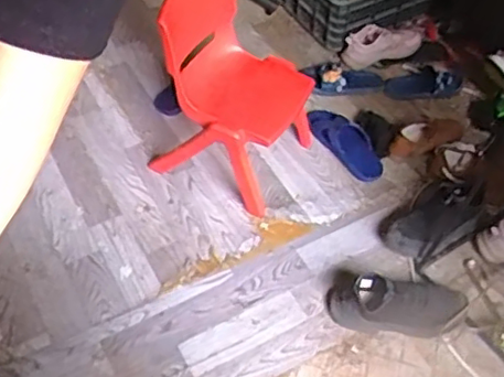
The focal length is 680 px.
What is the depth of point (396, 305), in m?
1.439
